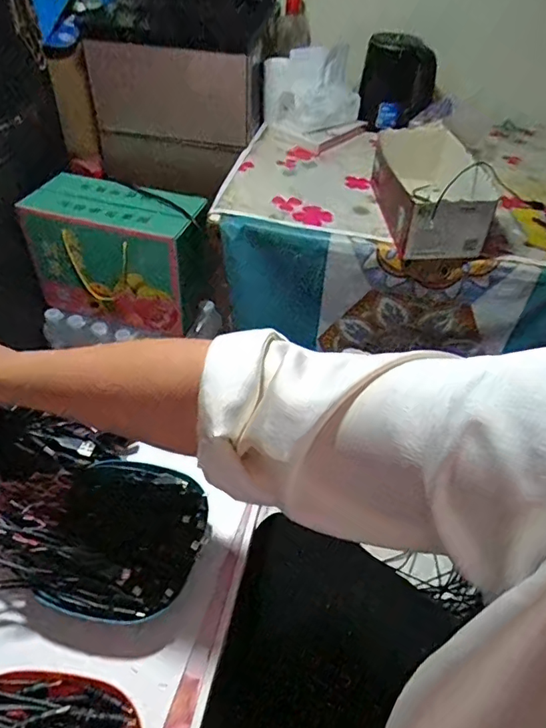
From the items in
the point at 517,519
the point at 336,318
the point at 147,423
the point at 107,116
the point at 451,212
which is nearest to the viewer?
the point at 517,519

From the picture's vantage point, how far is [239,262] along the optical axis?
2.871ft

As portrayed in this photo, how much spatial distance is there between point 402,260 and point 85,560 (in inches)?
23.94

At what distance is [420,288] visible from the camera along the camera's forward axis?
836 mm

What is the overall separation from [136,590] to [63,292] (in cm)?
80.9

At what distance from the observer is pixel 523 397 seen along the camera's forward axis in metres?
0.230

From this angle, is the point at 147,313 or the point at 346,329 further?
the point at 147,313

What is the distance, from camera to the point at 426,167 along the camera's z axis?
0.918 metres

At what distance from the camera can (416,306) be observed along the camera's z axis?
864 millimetres

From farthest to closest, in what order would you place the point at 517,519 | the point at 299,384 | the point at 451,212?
the point at 451,212 > the point at 299,384 > the point at 517,519

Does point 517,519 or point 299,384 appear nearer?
point 517,519

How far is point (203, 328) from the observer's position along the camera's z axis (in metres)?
1.149

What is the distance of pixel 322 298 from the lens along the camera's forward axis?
0.897 m

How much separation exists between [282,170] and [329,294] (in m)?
0.262

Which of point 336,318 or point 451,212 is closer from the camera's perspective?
point 451,212

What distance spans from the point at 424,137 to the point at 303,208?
0.757 feet

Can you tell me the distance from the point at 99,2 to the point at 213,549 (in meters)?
1.155

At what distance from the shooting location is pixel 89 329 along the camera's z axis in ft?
3.534

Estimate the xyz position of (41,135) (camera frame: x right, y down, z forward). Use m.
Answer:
(-0.464, -0.457, 1.034)

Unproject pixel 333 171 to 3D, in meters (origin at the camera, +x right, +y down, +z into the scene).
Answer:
(0.113, -0.360, 0.969)

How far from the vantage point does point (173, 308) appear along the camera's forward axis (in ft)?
3.373

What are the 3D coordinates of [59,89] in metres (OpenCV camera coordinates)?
(-0.414, -0.532, 1.001)

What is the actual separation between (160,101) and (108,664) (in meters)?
0.941
